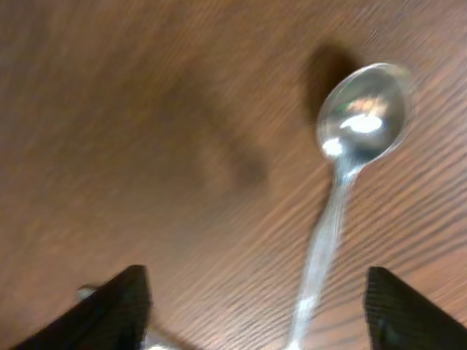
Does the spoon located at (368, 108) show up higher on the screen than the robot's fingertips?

Yes.

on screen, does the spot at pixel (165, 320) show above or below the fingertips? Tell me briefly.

In the photo, the spot at pixel (165, 320) is below the fingertips.

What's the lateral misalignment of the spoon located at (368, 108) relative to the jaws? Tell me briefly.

Roughly 39 mm to the right for the spoon located at (368, 108).

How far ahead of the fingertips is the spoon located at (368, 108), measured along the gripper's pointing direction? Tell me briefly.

45 mm.

